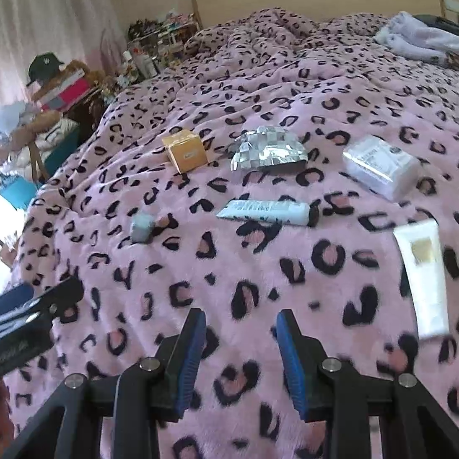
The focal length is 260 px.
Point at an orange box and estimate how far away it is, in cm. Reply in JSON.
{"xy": [186, 152], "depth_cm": 34.7}
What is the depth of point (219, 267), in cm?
26.0
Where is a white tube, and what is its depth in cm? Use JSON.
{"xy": [423, 276], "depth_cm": 17.7}
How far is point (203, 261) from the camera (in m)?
0.268
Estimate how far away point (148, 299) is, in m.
0.259
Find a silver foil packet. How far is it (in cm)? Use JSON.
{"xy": [270, 152], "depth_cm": 30.8}
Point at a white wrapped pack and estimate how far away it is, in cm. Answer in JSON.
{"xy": [381, 167], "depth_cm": 24.0}
